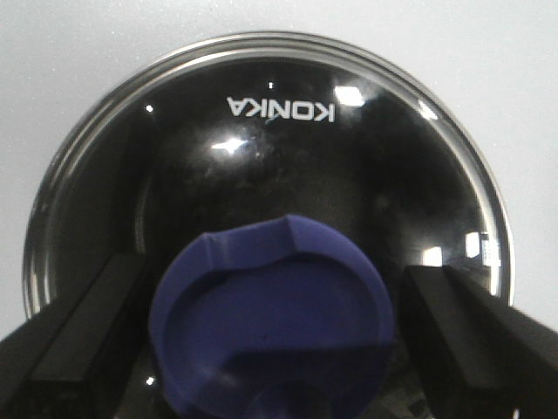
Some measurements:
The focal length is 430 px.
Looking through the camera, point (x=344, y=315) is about 10.5 centimetres away.
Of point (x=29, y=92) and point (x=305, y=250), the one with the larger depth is point (x=29, y=92).
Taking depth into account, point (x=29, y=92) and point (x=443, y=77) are 22.3 centimetres apart.
